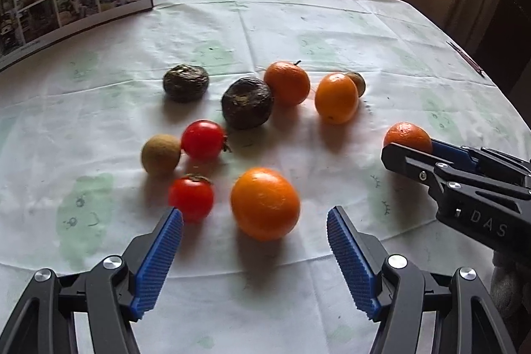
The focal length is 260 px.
If a scanner swept across the photo starting from its right edge, which would it reach first, the tan fruit @ 160,155 or the orange @ 263,200? Answer: The orange.
Reading the scene right to left like a line of text, which comes first, the orange @ 263,200 or the tan fruit @ 160,155? Answer: The orange.
